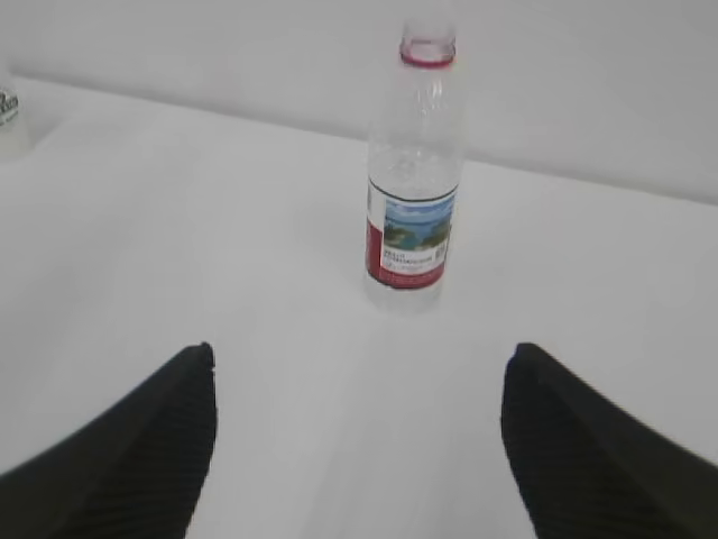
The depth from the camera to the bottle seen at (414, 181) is 355 mm.
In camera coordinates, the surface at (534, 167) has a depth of 612 mm.
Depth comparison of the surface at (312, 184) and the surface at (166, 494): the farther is the surface at (312, 184).
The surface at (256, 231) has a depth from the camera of 507 mm.
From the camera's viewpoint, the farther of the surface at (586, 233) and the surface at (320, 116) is the surface at (320, 116).
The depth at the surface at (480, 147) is 618 mm.
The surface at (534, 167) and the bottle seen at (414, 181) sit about 306 mm from each other.
